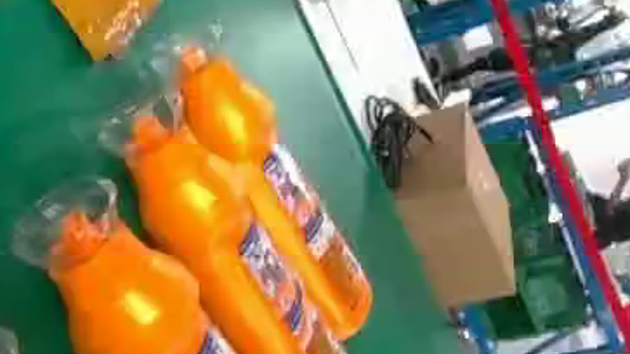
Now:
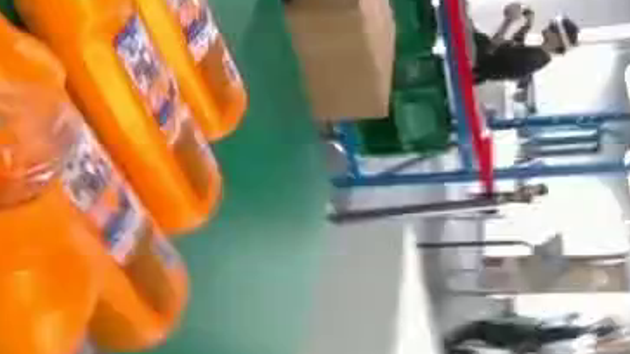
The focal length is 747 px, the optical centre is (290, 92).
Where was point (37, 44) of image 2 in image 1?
[172, 258]
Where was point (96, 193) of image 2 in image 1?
out of view
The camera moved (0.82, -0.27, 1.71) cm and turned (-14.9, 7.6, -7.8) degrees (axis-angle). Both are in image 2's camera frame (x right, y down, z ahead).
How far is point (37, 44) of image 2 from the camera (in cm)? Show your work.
Match in image 1: (172, 258)
Lens distortion: small
Without the rotation = (172, 258) rotated by (14.9, -7.6, 7.8) degrees = (62, 39)
Disparity in x = 62 − 37 = 25 px
Pixels from centre = 62 − 290 = -228 px
Depth = (focal length × move right − pixels from centre × move ahead) / disparity = (747 × 0.82 − (-228) × 1.71) / 25 = (612.54 − (-389.88)) / 25 = 1002.42 / 25 = 40.1 cm
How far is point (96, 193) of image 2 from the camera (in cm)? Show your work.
Match in image 1: out of view, so can't triangulate
Estimated depth ≈ 43.3 cm
